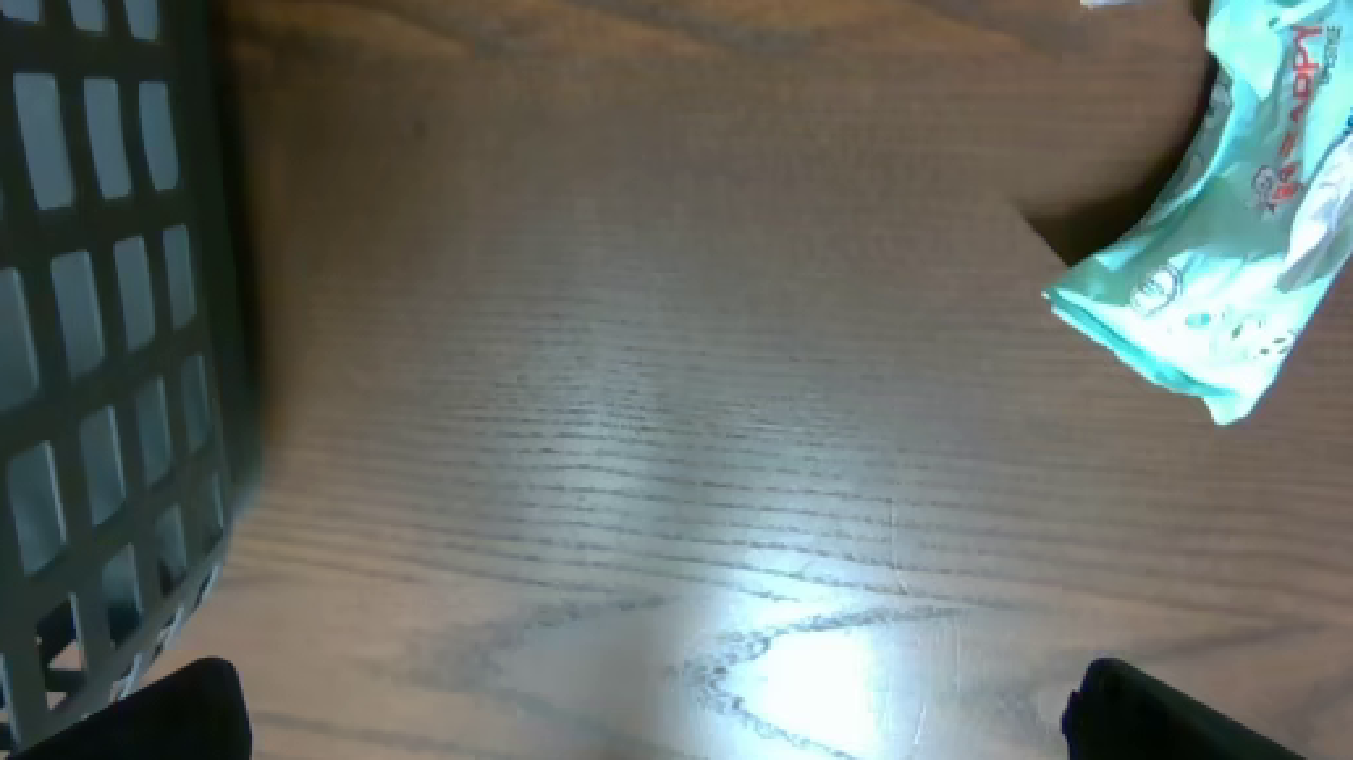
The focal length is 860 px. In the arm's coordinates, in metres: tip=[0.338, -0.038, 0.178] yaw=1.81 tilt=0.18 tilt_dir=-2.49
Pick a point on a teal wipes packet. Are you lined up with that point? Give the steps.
Teal wipes packet: at (1343, 45)
Where the gripper would land: (689, 345)
Gap right in the image ~ 0.153 m
Gap up in the image ~ 0.085 m
Image right, in the arm's axes = (cos(yaw), sin(yaw)) = (cos(1.81), sin(1.81)) = (-0.237, 0.972)
Image up, in the arm's axes = (-sin(yaw), cos(yaw)) = (-0.972, -0.237)
Move = gap right * image right + gap up * image up = 0.153 * (-0.237, 0.972) + 0.085 * (-0.972, -0.237) = (-0.119, 0.129) m
Goal = tip + move = (0.338, -0.038) + (-0.119, 0.129) = (0.219, 0.091) m
Distance to move = sqrt((-0.119)**2 + 0.129**2) = 0.176 m
Lined up (within 0.02 m)? 0.176 >= 0.02, so no
